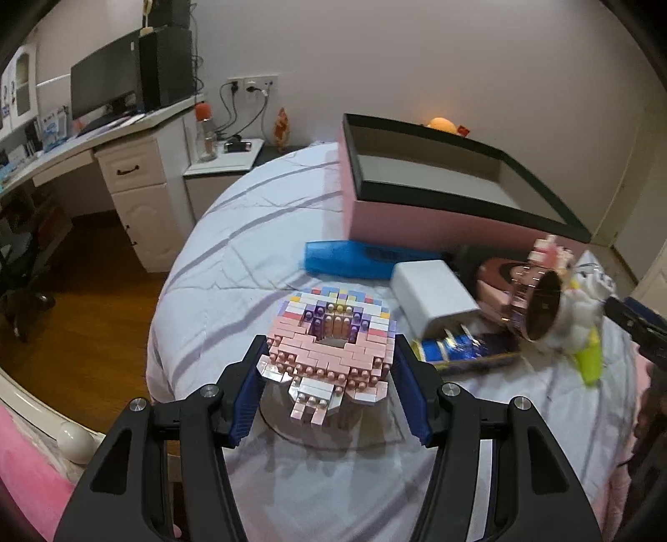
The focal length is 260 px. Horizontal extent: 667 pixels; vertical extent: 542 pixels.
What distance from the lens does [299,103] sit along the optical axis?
41.24 inches

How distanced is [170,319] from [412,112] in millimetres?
1409

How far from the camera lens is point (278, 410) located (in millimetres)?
106

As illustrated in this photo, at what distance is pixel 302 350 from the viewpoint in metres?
0.093

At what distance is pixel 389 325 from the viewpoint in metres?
0.108

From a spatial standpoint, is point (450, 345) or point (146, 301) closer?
point (450, 345)

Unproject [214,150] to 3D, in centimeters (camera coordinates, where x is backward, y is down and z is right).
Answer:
(-95.7, -54.2, -49.3)

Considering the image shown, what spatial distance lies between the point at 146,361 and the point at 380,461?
3.385 ft

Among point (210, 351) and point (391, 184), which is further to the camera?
point (391, 184)

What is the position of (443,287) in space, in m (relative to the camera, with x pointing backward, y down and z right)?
(-0.143, 0.008, 0.070)

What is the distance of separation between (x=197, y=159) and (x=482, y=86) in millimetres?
1532

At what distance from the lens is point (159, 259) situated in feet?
3.323

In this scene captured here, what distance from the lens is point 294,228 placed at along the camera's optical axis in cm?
20.2

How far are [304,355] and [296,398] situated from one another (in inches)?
0.65

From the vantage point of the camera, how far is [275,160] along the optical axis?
307 mm

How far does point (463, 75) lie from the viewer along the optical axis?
0.910 m

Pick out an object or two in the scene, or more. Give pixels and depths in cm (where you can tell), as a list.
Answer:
- pink brick-built doughnut model [331, 354]: 9.2 cm
- pink box [417, 216]: 16.5 cm
- striped bedspread [233, 250]: 17.9 cm
- monitor [104, 79]
- desk [125, 138]: 58.1 cm
- blue case [354, 258]: 16.8 cm

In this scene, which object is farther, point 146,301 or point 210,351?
point 146,301
